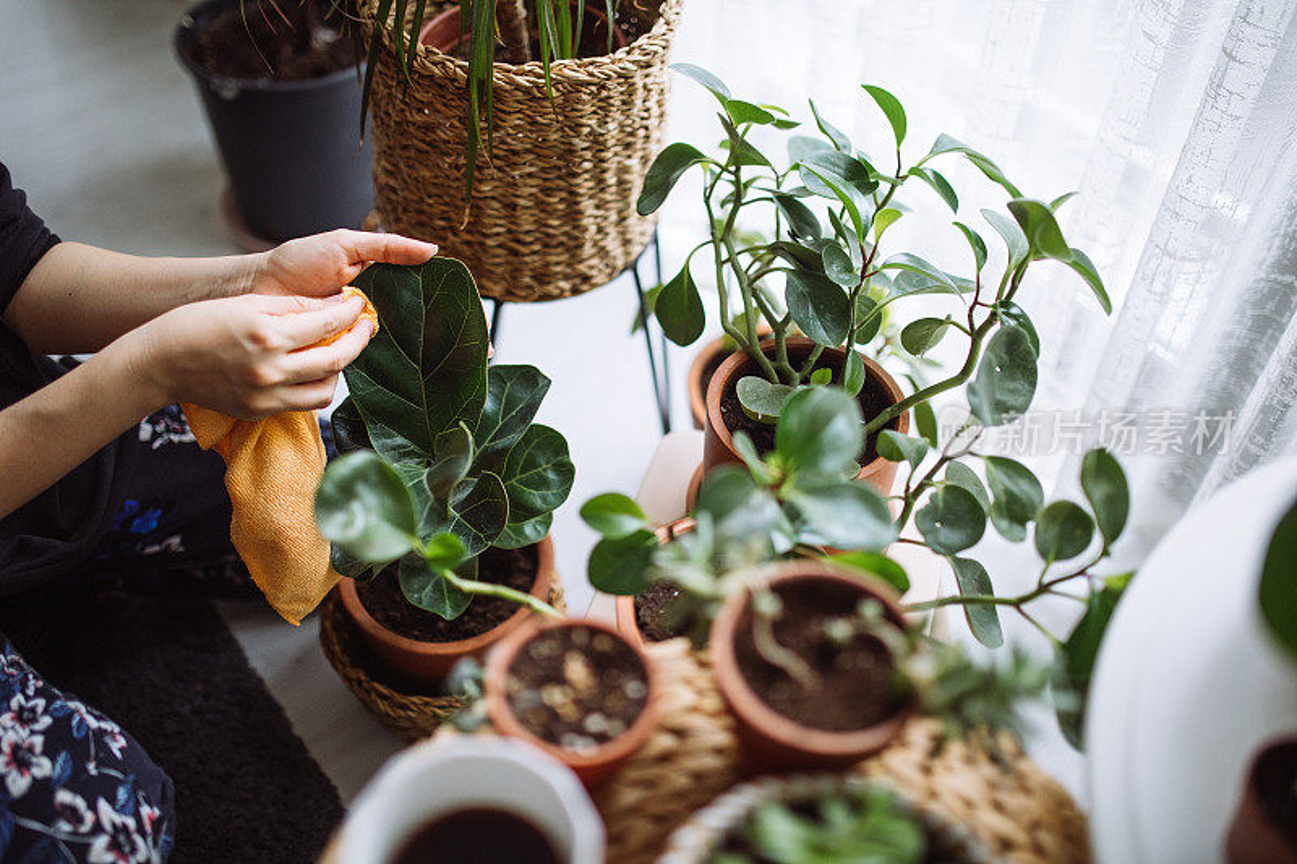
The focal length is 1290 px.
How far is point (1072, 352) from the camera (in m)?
1.158
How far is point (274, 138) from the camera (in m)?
1.390
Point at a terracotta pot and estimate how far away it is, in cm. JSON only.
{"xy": [441, 654], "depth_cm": 92.2}
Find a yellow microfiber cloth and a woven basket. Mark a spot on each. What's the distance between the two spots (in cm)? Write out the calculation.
Yellow microfiber cloth: at (274, 496), depth ≈ 84.7 cm
Woven basket: at (372, 675), depth ≈ 100.5 cm
Gap in the image plane ≈ 14.9 cm
Depth gap = 100.5 - 84.7 = 15.8 cm
Distance = √(gap in the image plane² + depth gap²) = √(14.9² + 15.8²) = 21.7 cm
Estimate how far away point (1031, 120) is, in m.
1.058
